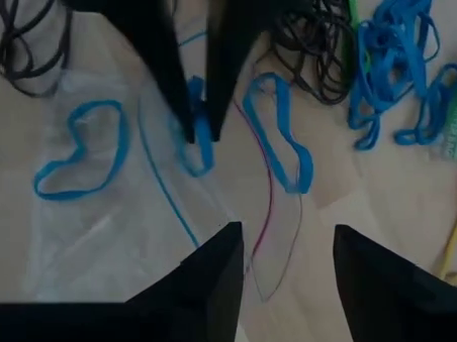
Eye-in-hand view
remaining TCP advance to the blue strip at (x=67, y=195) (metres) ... 0.083
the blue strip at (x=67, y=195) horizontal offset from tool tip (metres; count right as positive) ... -0.122
